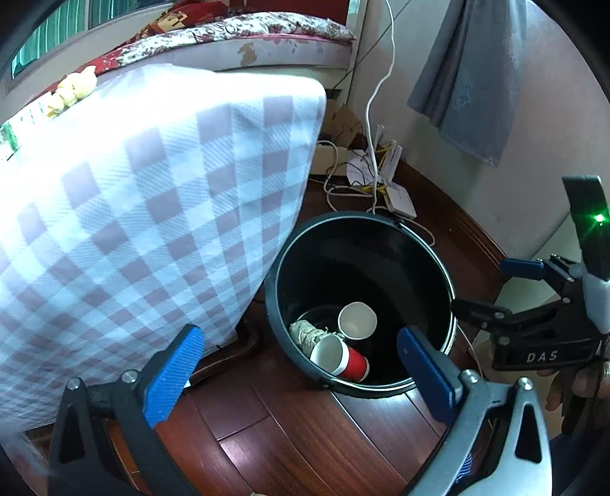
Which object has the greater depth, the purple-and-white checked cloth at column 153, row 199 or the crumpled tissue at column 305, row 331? The crumpled tissue.
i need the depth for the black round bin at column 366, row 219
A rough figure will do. 31 cm.
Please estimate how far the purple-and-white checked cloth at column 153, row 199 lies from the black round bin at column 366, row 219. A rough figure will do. 28 cm.
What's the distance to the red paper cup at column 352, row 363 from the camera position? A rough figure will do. 32 cm.
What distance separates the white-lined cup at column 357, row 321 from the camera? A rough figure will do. 38 cm.
